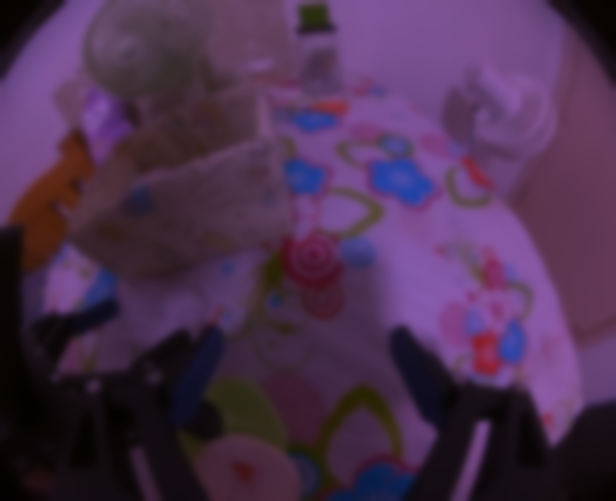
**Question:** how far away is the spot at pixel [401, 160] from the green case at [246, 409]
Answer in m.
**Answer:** About 0.284 m apart.

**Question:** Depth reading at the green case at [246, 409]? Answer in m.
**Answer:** Depth: 0.136 m.

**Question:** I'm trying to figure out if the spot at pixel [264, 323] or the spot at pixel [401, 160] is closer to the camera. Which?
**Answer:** Closer: the spot at pixel [264, 323]

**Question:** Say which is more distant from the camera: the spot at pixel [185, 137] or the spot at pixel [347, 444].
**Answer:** The spot at pixel [185, 137].

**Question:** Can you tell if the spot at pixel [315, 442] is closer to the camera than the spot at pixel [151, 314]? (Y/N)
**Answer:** Y

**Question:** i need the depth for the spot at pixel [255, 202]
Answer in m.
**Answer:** Approximately 0.157 m.

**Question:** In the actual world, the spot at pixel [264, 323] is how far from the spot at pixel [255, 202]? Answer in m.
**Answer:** About 0.089 m.

